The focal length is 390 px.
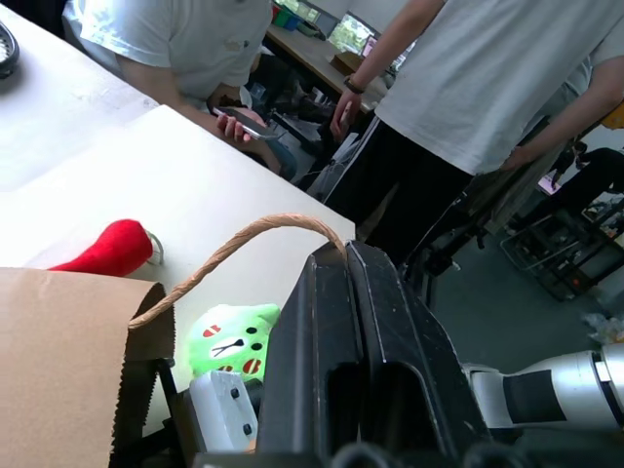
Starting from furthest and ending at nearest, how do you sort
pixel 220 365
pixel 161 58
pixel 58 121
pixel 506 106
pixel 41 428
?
1. pixel 506 106
2. pixel 161 58
3. pixel 58 121
4. pixel 220 365
5. pixel 41 428

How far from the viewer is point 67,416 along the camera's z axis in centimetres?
11.5

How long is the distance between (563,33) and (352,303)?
1.080 m

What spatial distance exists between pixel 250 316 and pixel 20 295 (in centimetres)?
19.3

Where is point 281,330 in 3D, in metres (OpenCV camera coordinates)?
(-0.005, 0.016, 0.068)

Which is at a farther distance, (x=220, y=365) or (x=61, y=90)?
(x=61, y=90)

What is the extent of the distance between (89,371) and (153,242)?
0.902 feet

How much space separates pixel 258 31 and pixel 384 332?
1.067m

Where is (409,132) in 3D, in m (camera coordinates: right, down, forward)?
(0.254, -0.273, 0.996)

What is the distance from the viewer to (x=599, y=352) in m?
0.315

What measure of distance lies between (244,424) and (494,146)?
3.250ft

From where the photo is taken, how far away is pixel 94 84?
1.755 feet

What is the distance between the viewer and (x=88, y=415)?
0.116 m

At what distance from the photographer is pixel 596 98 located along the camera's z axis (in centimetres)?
93.8

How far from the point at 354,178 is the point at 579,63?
628 mm

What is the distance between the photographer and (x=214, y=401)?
18.5cm

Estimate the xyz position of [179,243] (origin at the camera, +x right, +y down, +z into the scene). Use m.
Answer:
(-0.139, 0.006, 0.406)

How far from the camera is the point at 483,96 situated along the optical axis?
931 millimetres

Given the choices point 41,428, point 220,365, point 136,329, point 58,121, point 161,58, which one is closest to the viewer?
point 41,428

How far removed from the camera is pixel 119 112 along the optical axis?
20.50 inches

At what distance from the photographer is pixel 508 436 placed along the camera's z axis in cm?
33.8

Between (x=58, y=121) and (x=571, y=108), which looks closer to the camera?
(x=58, y=121)

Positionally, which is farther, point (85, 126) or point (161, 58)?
point (161, 58)
